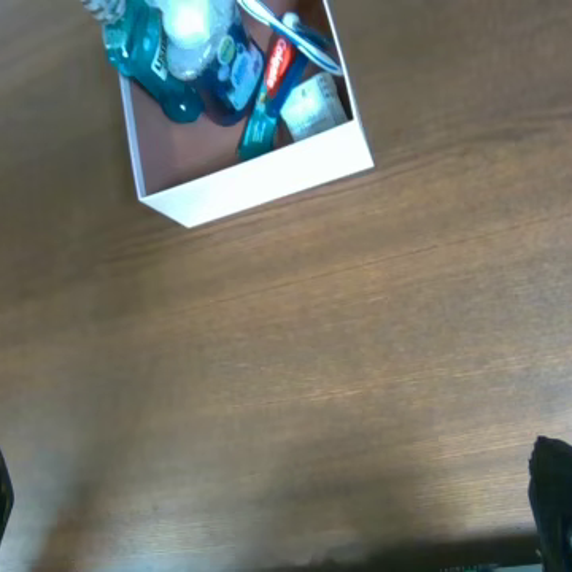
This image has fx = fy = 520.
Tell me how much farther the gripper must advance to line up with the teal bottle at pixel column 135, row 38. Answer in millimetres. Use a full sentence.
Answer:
Counting only the direction the gripper points, the teal bottle at pixel column 135, row 38 is ahead of the jaw tips by 394 mm.
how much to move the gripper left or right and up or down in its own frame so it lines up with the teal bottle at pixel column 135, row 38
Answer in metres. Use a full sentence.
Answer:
The alignment correction needed for the teal bottle at pixel column 135, row 38 in the gripper's own frame is 0.101 m to the left and 0.080 m up.
